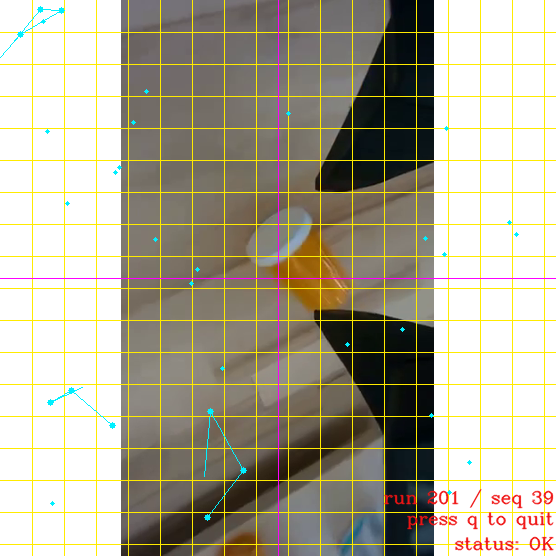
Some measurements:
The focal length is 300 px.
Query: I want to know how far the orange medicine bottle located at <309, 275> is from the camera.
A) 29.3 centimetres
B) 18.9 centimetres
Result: B
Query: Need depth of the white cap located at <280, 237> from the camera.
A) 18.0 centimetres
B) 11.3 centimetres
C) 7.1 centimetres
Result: A
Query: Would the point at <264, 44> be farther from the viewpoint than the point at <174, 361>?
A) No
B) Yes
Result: A
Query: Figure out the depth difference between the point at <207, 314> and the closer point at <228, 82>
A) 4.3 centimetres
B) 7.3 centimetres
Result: A
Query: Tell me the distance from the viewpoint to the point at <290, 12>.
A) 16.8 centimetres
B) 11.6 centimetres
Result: A
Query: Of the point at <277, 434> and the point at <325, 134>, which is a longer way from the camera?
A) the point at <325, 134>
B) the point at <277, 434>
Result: B
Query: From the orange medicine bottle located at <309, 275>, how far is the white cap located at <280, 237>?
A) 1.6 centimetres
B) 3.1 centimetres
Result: B
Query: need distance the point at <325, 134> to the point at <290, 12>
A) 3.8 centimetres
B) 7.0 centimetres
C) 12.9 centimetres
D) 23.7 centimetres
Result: B
